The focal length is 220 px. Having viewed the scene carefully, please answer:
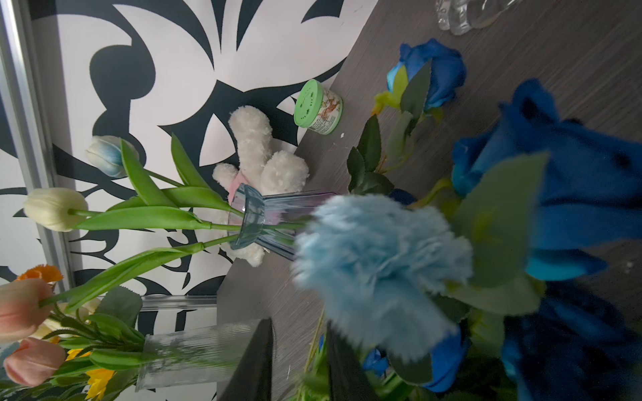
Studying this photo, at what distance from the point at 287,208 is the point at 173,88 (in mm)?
307

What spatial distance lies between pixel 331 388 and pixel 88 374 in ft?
1.25

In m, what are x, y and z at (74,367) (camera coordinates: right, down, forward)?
(-0.273, 0.179, 0.260)

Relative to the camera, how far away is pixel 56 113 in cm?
35.2

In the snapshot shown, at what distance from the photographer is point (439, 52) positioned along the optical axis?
174mm

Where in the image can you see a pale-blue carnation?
(379, 264)

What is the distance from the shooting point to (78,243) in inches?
20.55

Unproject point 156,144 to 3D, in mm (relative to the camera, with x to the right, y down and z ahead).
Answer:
(-288, -102, 426)

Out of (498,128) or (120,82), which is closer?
(498,128)

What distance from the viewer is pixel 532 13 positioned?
0.547ft

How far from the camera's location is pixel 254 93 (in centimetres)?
40.2

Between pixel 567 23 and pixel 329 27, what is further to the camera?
pixel 329 27

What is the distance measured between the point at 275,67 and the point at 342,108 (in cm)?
13.4

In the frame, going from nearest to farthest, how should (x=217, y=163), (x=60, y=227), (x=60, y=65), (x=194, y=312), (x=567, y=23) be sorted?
(x=567, y=23), (x=60, y=227), (x=60, y=65), (x=217, y=163), (x=194, y=312)

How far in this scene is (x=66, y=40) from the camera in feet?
0.99

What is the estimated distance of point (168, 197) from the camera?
0.728 feet

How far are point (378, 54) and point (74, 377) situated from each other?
1.809 feet

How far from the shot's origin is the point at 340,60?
0.39 m
